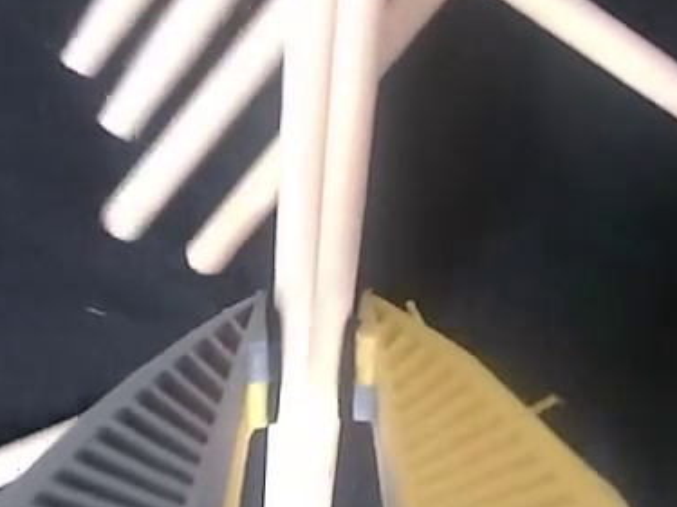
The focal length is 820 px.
What's the z-distance of point (560,8) from the camera? No need to be exact.
Answer:
11 cm.
In this picture, how far from the camera is point (112,31)? No need to be exact.
Answer:
12 cm.
In this image, which is closer: point (318,442) or point (251,26)?
Answer:
Point (251,26).
How far is point (237,15) from me, looking through this camera? No need to be exact.
Answer:
11 cm.
